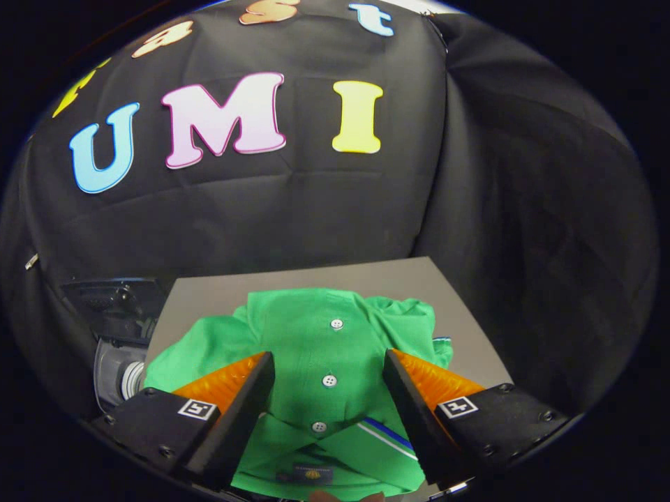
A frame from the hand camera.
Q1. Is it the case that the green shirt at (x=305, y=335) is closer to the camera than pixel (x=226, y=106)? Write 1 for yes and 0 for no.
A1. 1

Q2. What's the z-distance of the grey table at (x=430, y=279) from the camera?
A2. Estimated at 283 mm.

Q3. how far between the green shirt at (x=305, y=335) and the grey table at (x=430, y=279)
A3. roughly 197 mm

